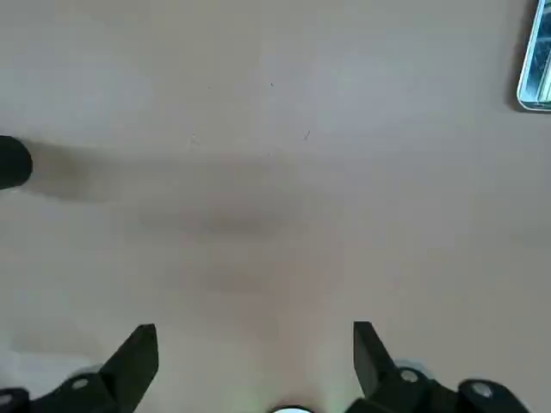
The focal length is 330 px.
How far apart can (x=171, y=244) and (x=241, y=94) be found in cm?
29.8

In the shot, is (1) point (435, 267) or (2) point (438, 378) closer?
(1) point (435, 267)

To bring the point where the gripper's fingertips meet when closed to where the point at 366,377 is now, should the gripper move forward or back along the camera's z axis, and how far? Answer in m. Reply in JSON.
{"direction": "back", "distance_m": 0.033}

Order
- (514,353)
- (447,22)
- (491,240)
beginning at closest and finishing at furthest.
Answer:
(447,22) → (491,240) → (514,353)

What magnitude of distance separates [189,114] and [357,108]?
0.910ft

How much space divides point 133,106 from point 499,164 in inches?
24.19

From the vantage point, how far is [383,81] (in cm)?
52.2

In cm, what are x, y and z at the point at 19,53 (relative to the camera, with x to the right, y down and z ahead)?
(-43.2, -25.9, 55.6)

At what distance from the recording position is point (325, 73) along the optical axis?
52.7 cm

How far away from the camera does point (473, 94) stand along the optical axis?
516 millimetres

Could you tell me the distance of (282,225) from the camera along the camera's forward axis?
0.59m

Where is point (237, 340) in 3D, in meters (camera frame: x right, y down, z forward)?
(-0.078, 0.261, 0.656)

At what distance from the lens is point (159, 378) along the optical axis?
2.276ft

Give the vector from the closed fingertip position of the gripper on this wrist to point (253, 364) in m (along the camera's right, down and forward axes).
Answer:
(-0.038, 0.260, 0.511)

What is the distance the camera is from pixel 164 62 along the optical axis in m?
0.54

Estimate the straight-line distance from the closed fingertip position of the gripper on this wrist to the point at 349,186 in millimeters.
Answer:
441

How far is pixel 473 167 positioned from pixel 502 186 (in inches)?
2.33

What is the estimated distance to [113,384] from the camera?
105 millimetres

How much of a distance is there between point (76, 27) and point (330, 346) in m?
0.72

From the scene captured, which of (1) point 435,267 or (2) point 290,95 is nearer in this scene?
(2) point 290,95

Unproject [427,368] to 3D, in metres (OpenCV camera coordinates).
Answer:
(0.291, 0.311, 0.638)

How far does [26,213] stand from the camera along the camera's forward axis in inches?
24.64

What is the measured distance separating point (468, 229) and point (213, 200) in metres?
0.44

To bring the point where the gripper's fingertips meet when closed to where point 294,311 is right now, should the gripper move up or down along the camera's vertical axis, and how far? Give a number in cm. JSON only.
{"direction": "down", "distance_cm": 14.2}

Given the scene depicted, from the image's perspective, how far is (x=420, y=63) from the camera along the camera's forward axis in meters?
0.51

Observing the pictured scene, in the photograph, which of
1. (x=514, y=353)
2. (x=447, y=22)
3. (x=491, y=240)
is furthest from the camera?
(x=514, y=353)

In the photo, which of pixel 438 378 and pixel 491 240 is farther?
pixel 438 378
